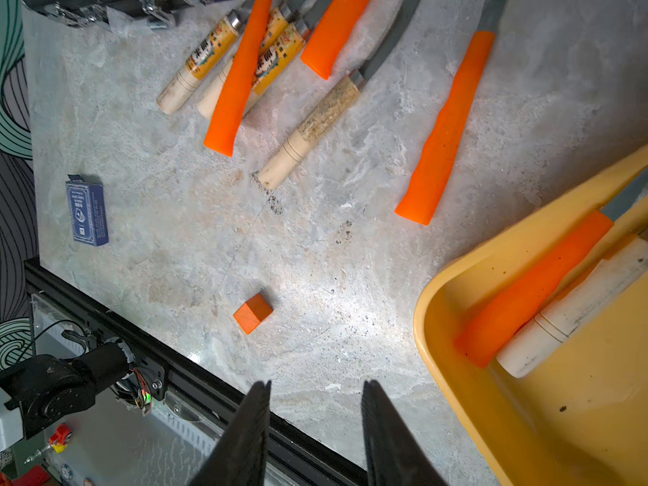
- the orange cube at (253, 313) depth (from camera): 32 centimeters
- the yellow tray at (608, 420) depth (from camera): 24 centimeters
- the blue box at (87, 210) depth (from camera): 40 centimeters
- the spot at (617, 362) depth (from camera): 23 centimeters
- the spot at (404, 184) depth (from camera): 26 centimeters
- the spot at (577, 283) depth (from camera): 22 centimeters
